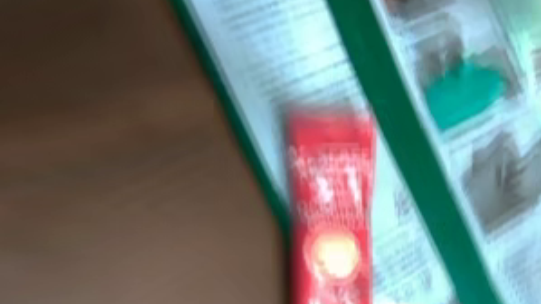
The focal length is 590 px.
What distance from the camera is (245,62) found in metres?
0.217

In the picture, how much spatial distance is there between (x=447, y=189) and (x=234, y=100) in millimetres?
94

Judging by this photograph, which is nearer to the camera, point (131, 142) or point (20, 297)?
point (20, 297)

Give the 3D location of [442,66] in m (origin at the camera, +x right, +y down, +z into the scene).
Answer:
(0.072, -0.036, 0.242)

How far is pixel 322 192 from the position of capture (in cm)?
21.0

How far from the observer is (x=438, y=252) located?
9.08 inches

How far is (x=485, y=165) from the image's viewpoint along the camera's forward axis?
243 mm

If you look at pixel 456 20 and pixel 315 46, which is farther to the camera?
pixel 456 20

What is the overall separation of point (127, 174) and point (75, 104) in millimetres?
28

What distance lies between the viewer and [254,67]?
21.8 cm

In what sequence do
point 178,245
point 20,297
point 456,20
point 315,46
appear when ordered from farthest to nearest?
point 456,20 > point 315,46 > point 178,245 > point 20,297

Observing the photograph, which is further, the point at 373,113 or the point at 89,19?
the point at 373,113

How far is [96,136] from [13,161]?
2.6 cm

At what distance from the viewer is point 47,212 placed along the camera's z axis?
19.3cm

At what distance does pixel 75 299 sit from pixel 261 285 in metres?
0.063

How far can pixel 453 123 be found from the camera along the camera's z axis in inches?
9.48

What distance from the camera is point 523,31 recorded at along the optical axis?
0.266m

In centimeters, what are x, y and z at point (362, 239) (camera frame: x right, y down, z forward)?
(3.4, 3.2, 21.0)

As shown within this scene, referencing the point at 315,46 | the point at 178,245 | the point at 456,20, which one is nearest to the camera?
the point at 178,245

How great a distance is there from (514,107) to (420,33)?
5.6 centimetres

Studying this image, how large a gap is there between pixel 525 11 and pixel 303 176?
0.145 meters

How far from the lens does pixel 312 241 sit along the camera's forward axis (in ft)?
0.679

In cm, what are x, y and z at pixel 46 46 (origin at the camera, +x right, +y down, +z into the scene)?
(-7.2, -3.4, 20.2)
